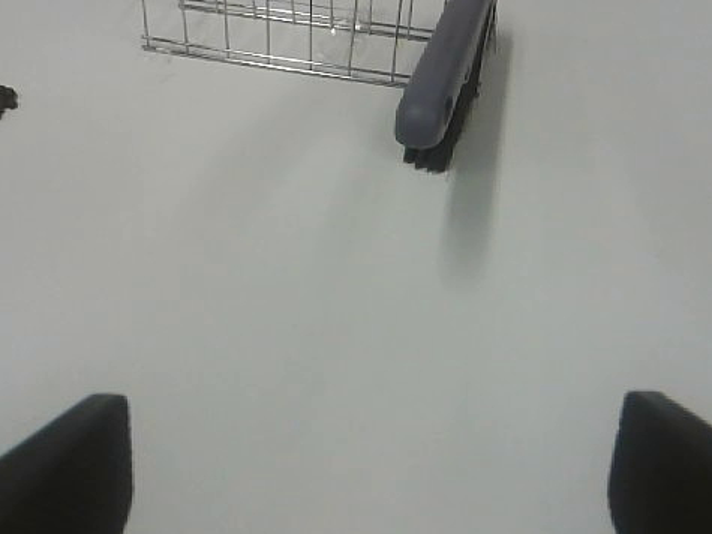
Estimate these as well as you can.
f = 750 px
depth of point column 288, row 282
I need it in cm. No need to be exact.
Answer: 48 centimeters
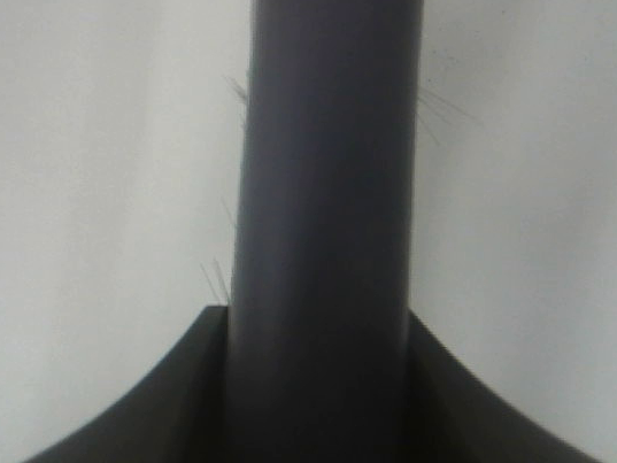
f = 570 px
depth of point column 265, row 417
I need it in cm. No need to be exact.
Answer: 9 centimeters
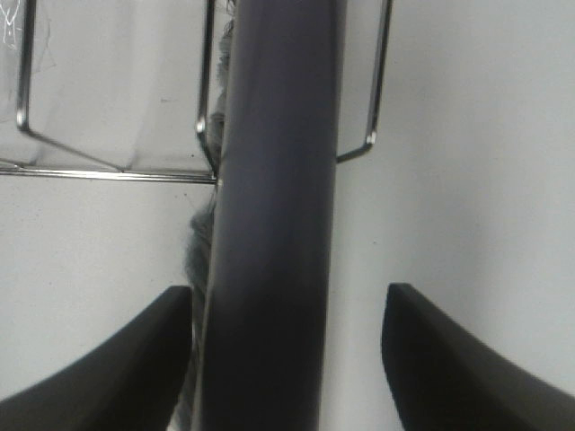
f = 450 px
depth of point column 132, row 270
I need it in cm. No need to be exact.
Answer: 20 centimeters
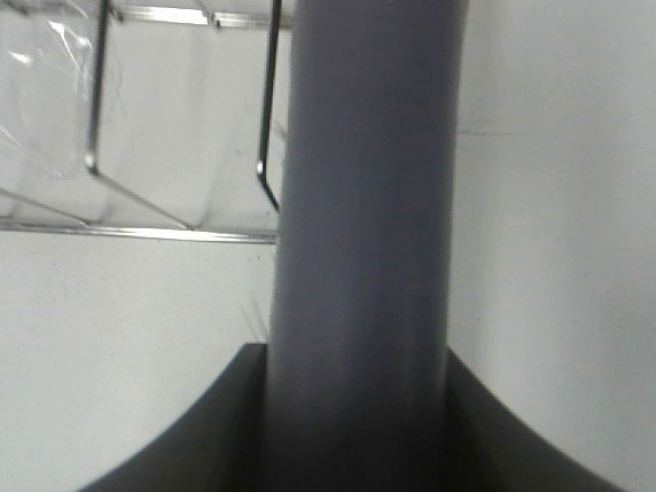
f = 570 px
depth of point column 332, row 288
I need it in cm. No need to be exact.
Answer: 9 centimeters
